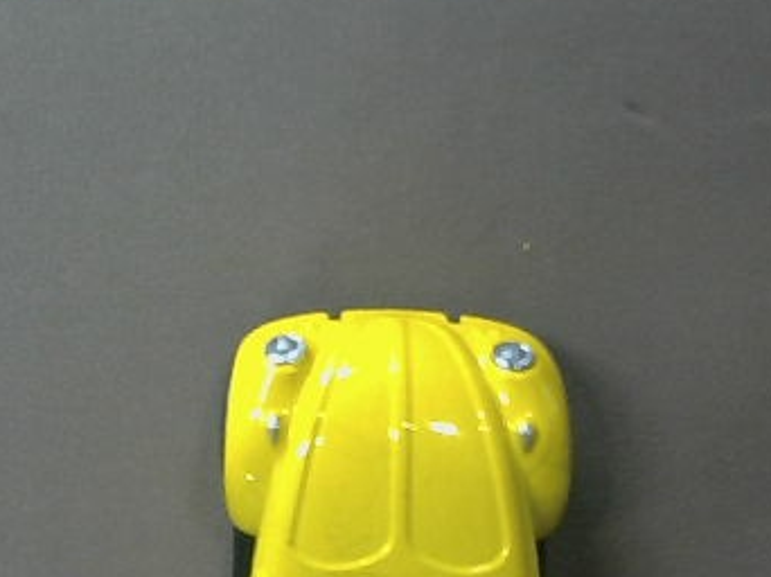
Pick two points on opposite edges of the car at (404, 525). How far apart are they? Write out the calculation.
Actual size: about 4.1 cm
Edge pixels: (227, 508), (539, 539)
Apparent size = sqrt((539 - 227)^2 + (539 - 508)^2) = 314 px
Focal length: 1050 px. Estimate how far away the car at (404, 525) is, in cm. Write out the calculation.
Distance = focal length * actual size / apparent size = 1050 * 4.1 / 314 = 13.7 cm
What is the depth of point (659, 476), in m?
0.159
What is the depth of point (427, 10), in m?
0.160
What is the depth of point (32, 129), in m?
0.163
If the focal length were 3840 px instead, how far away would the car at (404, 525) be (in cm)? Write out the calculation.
Distance = focal length * actual size / apparent size = 3840 * 4.1 / 314 = 50.1 cm
